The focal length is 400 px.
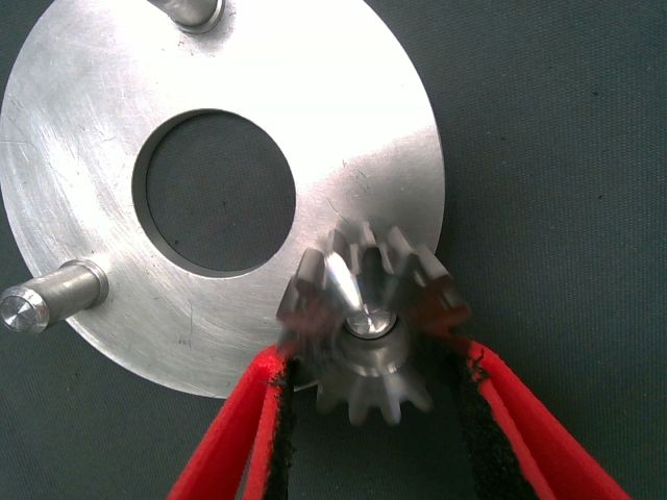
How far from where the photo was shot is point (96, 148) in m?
0.12

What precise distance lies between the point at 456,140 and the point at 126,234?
0.11 meters

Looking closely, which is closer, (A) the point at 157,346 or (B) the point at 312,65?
(B) the point at 312,65

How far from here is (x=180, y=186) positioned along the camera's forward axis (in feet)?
0.41

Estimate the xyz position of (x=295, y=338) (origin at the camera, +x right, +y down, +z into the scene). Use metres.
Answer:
(-0.009, 0.017, 0.083)

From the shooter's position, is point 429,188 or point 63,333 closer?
point 429,188

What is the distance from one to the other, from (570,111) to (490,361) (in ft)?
0.26

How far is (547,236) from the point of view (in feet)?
0.40

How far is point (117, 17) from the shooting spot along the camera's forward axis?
0.361 ft

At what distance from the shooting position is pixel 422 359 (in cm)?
8.5

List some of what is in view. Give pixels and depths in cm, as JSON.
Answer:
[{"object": "small silvery toothed gear", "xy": [370, 324], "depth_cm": 8.6}, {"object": "flat round silver disc", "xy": [354, 125], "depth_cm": 11.3}]

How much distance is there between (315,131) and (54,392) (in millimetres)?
138

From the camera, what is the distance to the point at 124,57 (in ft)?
0.37

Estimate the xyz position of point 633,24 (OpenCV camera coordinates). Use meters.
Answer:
(0.080, -0.063, 0.108)

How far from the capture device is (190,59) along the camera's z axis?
0.366ft

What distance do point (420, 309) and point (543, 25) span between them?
90 mm

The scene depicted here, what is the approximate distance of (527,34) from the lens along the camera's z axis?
0.362ft

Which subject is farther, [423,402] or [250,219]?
[250,219]
